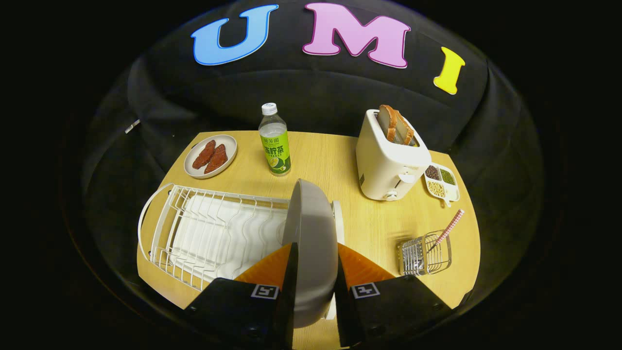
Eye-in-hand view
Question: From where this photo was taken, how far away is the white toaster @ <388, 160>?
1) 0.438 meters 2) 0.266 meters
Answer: 2

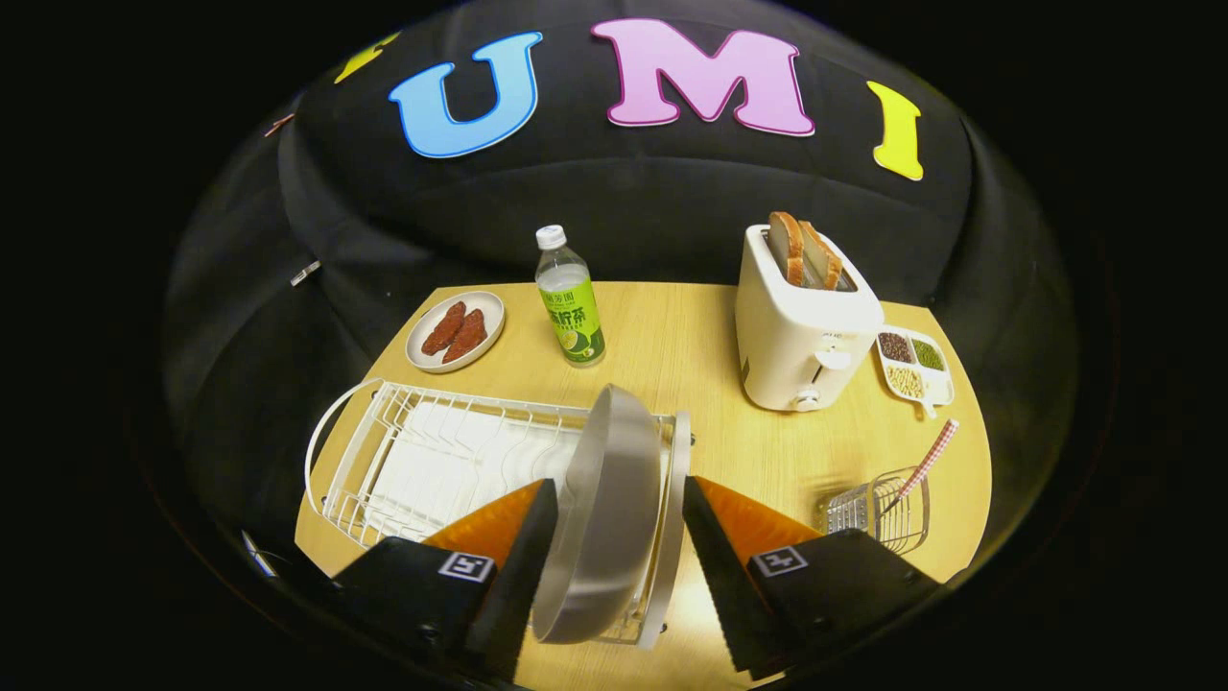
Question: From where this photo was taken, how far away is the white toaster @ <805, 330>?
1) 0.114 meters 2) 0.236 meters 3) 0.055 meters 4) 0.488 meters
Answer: 2

